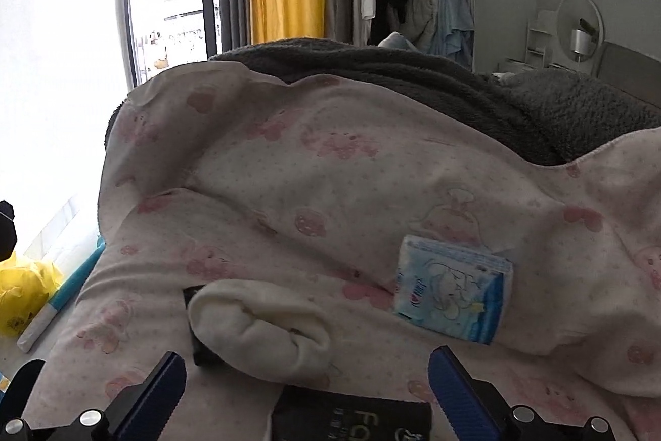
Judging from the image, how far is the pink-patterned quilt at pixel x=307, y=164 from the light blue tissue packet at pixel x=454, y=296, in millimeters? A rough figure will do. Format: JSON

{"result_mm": 149}

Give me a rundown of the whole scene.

A pale pink patterned quilt fills most of the view, with a rolled white cloth, a blue and white packet and a black item with lettering on it. A dark grey fluffy blanket is bunched up behind. Further back there are curtains, hanging clothes and a bright area on the left.

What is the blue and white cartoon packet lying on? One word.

Quilt

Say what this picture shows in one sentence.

It shows a bed-like surface with pink patterned bedding and a few small items on top, seen from just behind two dark gripper fingers.

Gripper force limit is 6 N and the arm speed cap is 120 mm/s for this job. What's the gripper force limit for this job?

The gripper force limit is 6 N.

